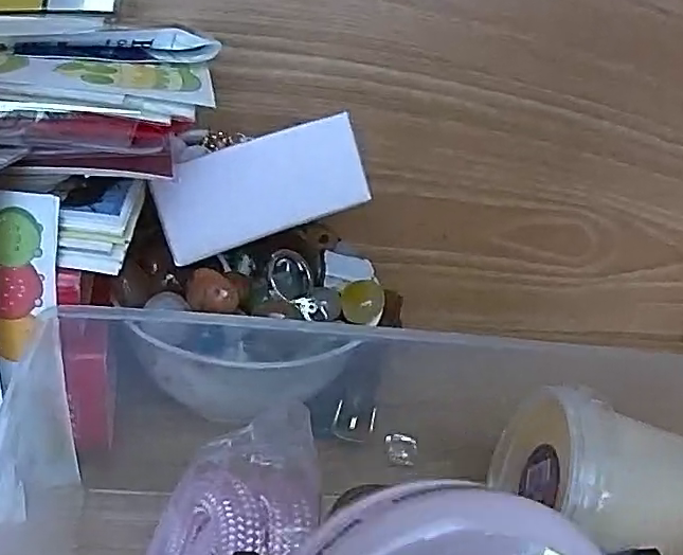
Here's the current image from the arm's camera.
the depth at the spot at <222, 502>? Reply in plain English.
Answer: It's about 13.0 centimeters away.
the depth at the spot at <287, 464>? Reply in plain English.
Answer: It's about 14.2 centimeters away.
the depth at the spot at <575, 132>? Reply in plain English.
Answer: It's about 30.7 centimeters away.
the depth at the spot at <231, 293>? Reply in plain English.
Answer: It's about 21.5 centimeters away.
